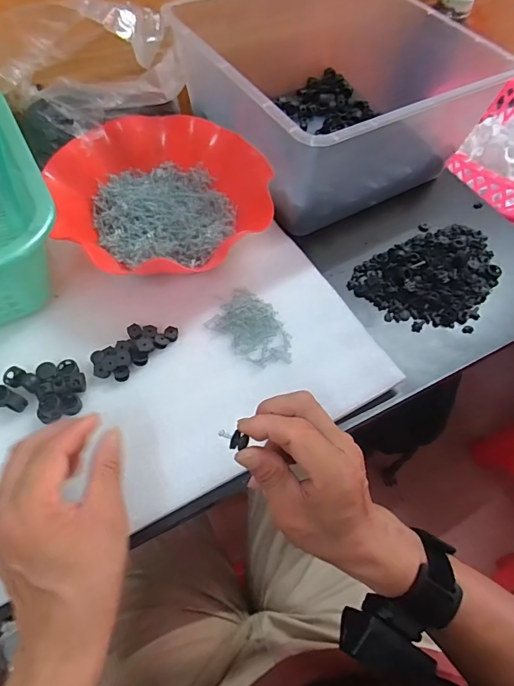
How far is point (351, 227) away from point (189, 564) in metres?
0.438

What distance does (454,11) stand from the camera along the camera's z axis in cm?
62.9

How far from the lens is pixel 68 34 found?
0.458m

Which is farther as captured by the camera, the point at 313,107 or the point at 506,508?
the point at 506,508

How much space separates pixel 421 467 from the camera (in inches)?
44.73

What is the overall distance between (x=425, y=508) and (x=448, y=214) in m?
0.835

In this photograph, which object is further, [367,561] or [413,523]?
[413,523]

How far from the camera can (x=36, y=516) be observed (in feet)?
0.767

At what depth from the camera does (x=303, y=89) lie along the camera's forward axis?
0.639m

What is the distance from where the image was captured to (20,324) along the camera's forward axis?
16.03 inches

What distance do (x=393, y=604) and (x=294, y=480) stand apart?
0.123 m

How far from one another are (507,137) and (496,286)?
0.331 meters

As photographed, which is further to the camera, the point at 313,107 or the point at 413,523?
the point at 413,523

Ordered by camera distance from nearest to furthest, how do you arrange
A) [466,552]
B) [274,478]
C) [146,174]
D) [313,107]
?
[274,478], [146,174], [313,107], [466,552]

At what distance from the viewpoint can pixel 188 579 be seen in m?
0.480

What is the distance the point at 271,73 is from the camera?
67.1 cm

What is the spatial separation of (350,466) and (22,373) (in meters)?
0.282

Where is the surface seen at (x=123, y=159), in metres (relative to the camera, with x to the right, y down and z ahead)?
(-0.150, -0.205, 0.482)

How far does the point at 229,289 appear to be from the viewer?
1.440 feet

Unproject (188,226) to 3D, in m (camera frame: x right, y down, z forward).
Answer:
(-0.073, -0.123, 0.457)

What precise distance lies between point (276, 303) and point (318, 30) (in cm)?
44.7

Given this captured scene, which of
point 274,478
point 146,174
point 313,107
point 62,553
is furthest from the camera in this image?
point 313,107

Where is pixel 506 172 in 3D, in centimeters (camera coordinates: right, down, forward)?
(36.4, -24.9, 63.1)
